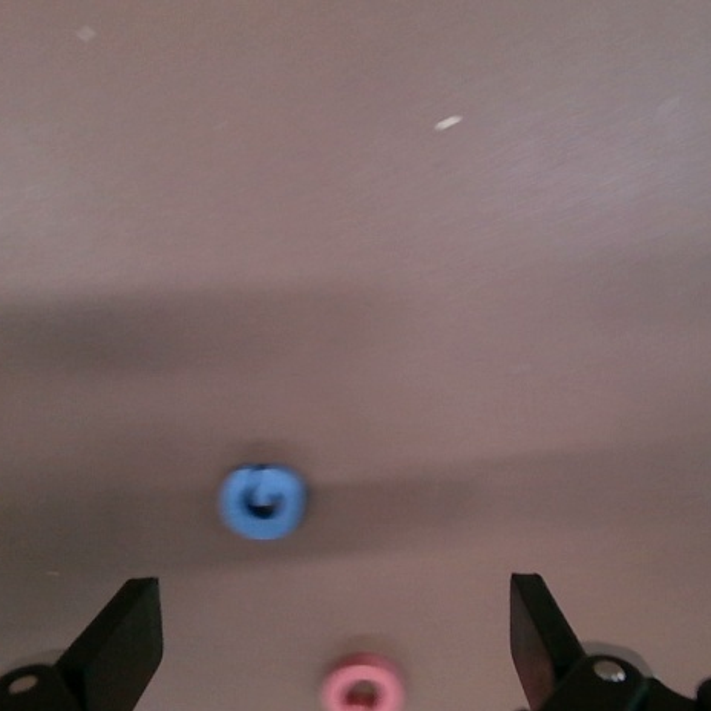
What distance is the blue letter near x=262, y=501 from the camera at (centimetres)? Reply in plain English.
The distance between the lens and the blue letter near x=262, y=501 is 23.8 centimetres.
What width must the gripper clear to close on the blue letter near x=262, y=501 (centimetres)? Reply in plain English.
The span of the blue letter near x=262, y=501 from edge to edge is 3.4 centimetres.
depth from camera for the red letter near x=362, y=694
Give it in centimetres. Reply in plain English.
From where the picture was taken, the red letter near x=362, y=694 is about 26.4 centimetres away.
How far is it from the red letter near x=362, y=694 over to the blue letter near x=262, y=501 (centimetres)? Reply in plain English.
The straight-line distance between the red letter near x=362, y=694 and the blue letter near x=262, y=501 is 10.4 centimetres.
